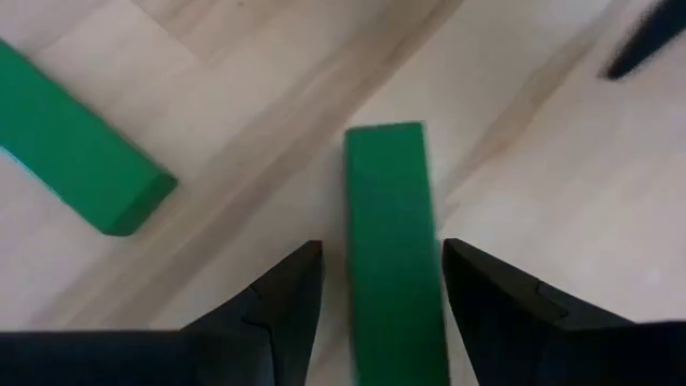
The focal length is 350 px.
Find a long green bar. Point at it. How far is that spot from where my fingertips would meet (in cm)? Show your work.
Where the fingertips would meet: at (377, 254), depth ≈ 10.9 cm
Long green bar: at (399, 333), depth ≈ 8.7 cm
Ahead = object depth - fingertip depth = 8.7 - 10.9 = -2.2 cm
Right of the fingertips ≈ 0.3 cm
Down from the fingertips ≈ 1.7 cm
Total distance = √(ahead² + right² + down²) = √((-2.2)² + 0.3² + 1.7²) = 2.8 cm
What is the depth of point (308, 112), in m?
0.113
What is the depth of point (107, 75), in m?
0.110
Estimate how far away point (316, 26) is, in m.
0.118
